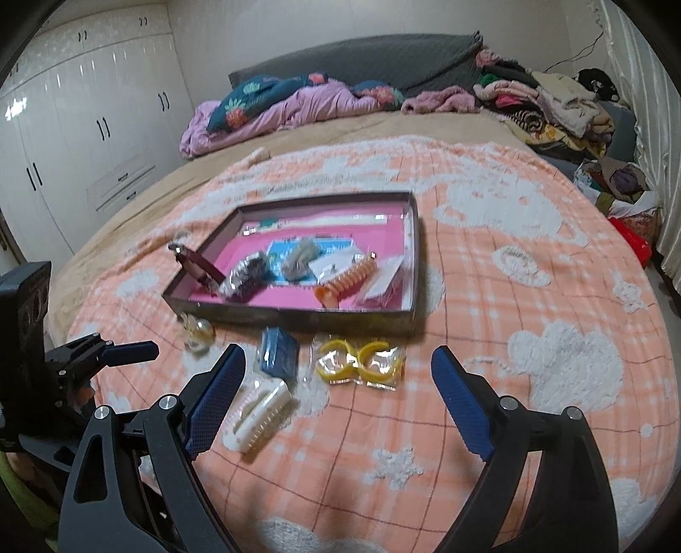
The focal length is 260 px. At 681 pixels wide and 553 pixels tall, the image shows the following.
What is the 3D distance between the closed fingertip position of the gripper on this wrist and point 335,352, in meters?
0.102

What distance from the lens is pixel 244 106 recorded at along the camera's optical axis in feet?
4.066

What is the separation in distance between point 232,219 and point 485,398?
1.454 feet

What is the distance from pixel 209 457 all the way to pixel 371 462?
14.0cm

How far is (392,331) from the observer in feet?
0.717

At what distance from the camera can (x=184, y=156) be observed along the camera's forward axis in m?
1.442

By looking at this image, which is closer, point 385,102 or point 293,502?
point 293,502

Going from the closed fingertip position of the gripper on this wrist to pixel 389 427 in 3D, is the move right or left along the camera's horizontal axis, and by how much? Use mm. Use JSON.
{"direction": "right", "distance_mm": 37}

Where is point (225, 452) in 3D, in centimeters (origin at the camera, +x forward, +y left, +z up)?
(17.3, 9.7, -14.9)

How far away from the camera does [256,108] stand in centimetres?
127.0

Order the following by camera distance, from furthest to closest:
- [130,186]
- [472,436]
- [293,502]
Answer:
[130,186]
[293,502]
[472,436]

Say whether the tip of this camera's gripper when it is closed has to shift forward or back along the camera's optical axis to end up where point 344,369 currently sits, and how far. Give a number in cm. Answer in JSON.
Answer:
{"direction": "forward", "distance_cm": 7.6}

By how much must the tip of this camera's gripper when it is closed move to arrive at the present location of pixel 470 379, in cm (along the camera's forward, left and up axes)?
(-4.7, -4.8, 0.0)

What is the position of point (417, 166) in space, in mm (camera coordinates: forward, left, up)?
(534, -180, 257)

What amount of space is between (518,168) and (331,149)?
1.770 feet

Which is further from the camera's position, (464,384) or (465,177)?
(465,177)

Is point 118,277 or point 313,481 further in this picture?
point 118,277

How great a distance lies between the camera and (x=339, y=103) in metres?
1.245

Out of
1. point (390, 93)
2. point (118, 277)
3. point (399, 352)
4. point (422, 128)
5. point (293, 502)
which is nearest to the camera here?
point (293, 502)

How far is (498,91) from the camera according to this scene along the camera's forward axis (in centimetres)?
97.9

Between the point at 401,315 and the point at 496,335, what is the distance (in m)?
0.095

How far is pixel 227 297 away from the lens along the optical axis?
0.284 m

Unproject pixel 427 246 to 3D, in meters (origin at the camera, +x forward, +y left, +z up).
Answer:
(0.307, -0.110, 0.040)

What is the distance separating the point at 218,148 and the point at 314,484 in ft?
5.779

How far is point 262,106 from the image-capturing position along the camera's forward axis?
1.277m

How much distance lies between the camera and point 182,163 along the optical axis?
2215 mm

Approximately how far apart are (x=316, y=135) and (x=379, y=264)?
0.958m
